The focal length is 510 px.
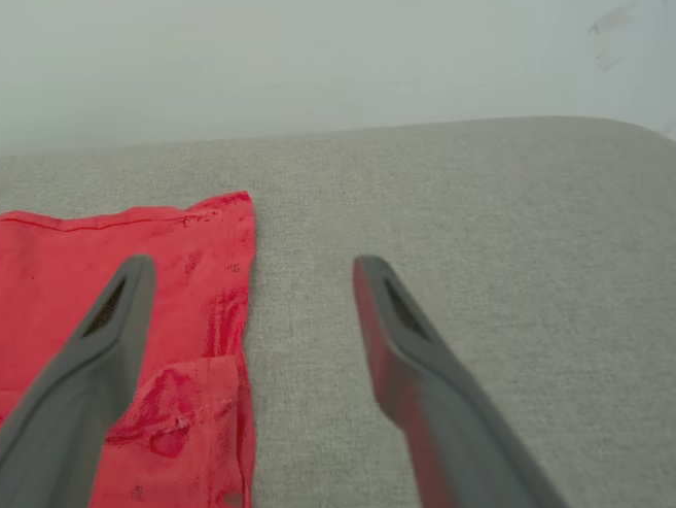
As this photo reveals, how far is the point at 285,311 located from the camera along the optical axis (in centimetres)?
27.0

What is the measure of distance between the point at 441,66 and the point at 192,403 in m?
0.518

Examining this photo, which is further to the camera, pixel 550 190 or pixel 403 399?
pixel 550 190

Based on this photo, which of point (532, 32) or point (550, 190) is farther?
point (532, 32)

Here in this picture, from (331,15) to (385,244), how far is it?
34.7 cm

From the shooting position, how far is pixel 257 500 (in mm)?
200

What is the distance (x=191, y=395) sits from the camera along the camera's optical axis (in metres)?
0.210

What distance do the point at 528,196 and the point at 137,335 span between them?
1.075 feet

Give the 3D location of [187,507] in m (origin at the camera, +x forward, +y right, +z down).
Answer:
(0.185, -0.057, 0.096)

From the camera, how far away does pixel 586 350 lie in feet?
0.868

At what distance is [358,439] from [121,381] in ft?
0.525

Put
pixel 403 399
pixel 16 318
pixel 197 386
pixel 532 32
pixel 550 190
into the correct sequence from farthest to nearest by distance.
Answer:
1. pixel 532 32
2. pixel 550 190
3. pixel 16 318
4. pixel 197 386
5. pixel 403 399

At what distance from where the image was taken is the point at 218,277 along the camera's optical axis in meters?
0.280

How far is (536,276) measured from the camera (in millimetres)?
301

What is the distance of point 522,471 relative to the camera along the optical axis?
68mm

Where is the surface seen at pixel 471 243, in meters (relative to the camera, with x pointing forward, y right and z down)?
(0.322, 0.079, -0.007)

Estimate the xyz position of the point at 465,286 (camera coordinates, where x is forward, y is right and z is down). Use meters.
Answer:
(0.293, 0.068, 0.017)

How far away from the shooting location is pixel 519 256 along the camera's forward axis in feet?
1.033

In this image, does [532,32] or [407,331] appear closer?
[407,331]

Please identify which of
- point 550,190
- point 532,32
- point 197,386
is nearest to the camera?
point 197,386

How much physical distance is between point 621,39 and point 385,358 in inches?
25.98

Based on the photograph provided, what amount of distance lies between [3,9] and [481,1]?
1.726 feet

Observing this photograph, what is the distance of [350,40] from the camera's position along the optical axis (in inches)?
22.46
